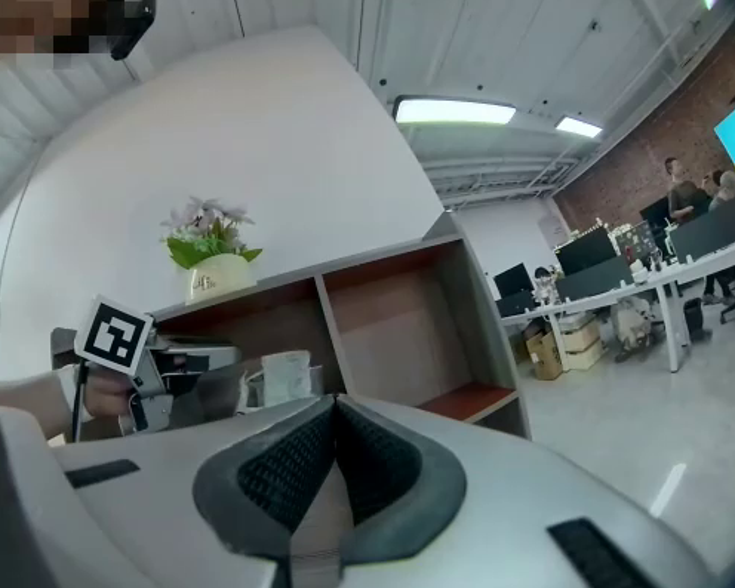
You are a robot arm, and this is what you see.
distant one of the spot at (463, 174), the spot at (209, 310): The spot at (463, 174).
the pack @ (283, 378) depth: 30.6 cm.
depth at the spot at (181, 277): 39.9 cm.
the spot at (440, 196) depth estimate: 351.4 cm.
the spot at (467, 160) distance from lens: 258.3 cm.
